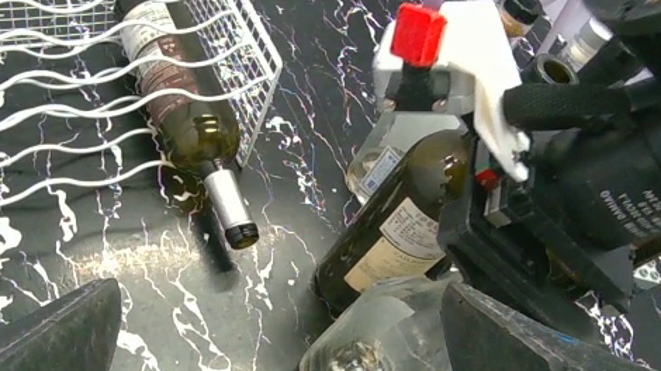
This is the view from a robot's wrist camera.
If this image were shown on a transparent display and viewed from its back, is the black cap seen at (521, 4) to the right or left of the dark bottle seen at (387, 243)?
left
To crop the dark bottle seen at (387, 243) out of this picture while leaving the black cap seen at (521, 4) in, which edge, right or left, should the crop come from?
left
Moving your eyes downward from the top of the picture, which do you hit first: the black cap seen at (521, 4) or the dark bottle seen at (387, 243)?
the black cap
